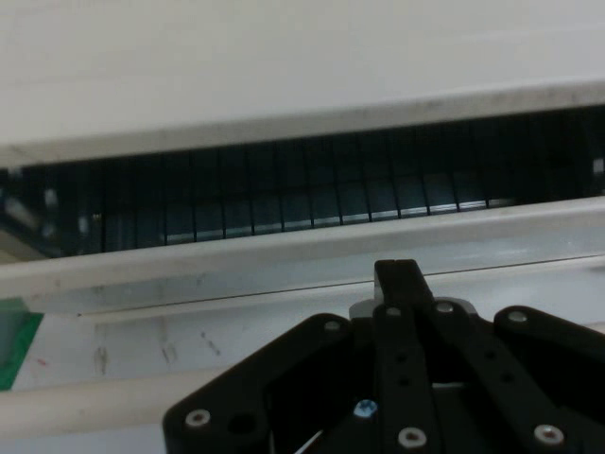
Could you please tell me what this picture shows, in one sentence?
A black robot gripper is in front of a white object with a long, dark opening across it.
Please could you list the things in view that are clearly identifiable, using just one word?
Gripper
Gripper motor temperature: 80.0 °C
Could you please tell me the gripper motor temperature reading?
The gripper motor temperature is 80.0 °C.
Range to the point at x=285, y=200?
Close to 0.504 meters.
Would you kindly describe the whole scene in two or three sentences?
A white surface with a long, dark horizontal opening fills most of the view, and a row of thin lines can be seen inside the opening. A black gripper with visible screws reaches in from the bottom right. There is a small green patch at the left edge and a few reddish marks on the white surface below the opening.
